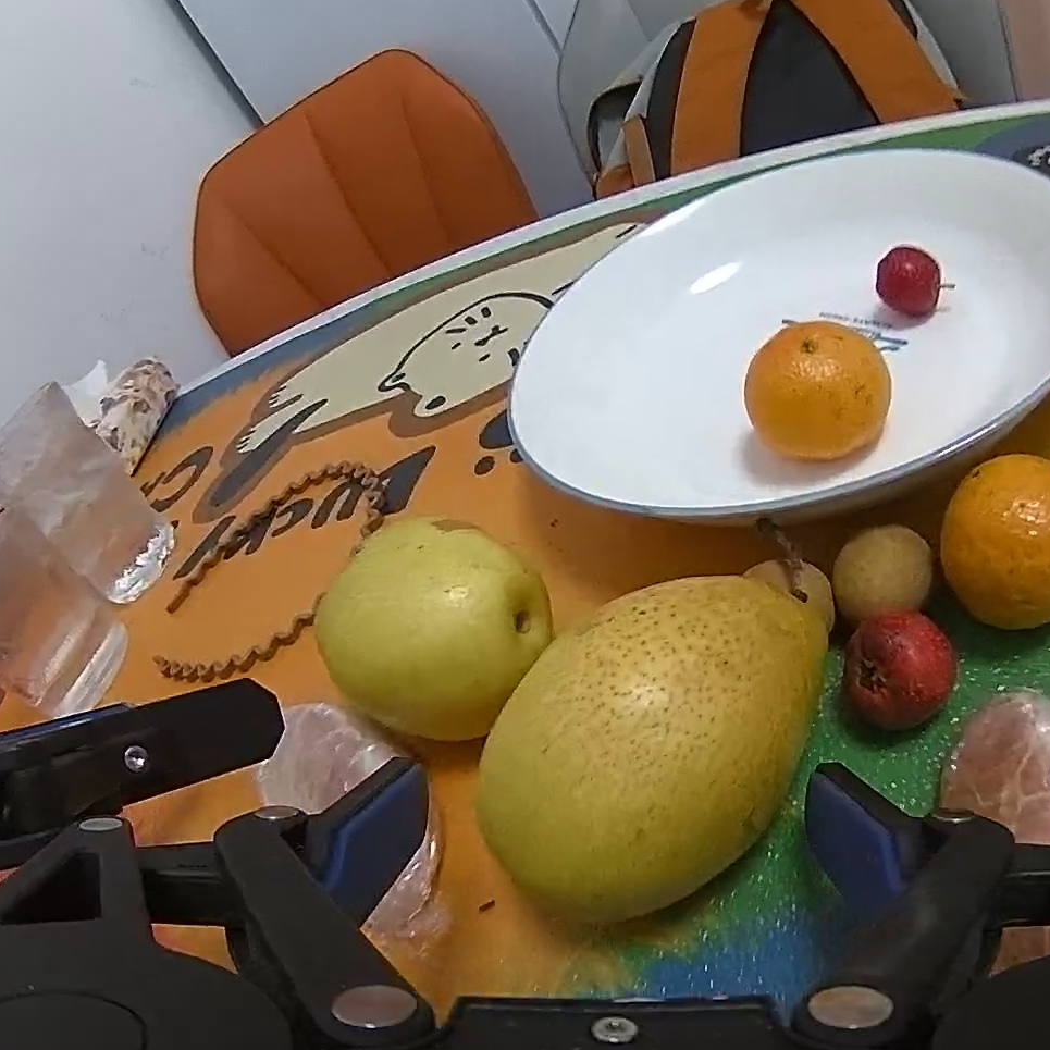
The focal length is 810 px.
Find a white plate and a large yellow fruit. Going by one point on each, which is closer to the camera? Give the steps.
White plate: at (630, 417), depth ~ 27.9 cm
Large yellow fruit: at (642, 755), depth ~ 14.5 cm
Comparison: 14.5 < 27.9
Closer to the camera: large yellow fruit
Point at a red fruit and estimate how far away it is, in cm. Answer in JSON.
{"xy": [902, 667], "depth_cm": 16.4}
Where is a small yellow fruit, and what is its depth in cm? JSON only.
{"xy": [884, 569], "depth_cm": 18.2}
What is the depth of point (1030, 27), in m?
1.042
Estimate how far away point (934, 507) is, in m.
0.206
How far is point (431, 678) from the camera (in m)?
0.202
